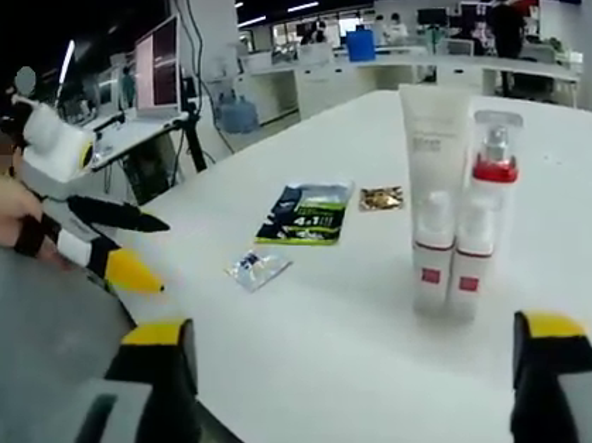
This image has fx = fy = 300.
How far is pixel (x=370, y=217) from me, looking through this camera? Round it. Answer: 38cm
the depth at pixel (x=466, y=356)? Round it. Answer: 19cm
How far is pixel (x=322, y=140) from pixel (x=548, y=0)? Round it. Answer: 595cm
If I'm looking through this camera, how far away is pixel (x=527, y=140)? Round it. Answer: 48cm
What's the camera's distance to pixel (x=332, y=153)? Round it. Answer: 60cm
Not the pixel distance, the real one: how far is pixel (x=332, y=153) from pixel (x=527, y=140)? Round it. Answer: 44cm
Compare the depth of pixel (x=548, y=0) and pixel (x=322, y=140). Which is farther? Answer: pixel (x=548, y=0)
